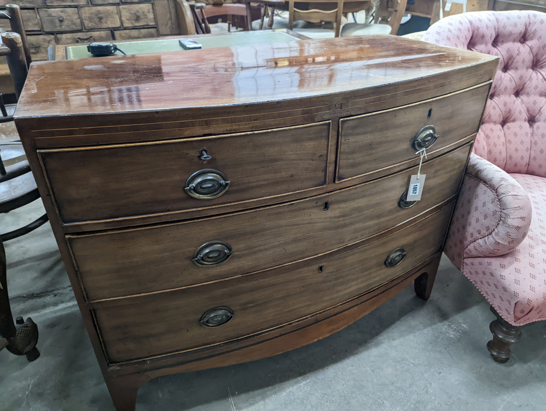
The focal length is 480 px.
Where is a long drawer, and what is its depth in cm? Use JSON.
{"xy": [255, 233], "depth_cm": 115.9}
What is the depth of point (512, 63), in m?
1.692
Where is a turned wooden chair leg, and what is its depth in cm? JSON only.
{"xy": [502, 338], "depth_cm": 149.9}
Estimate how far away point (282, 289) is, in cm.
129.1
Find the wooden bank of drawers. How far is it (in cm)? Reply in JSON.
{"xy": [248, 159], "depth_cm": 105.9}
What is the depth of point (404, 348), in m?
1.599
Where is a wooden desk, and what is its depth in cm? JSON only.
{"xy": [176, 46], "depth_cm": 176.5}
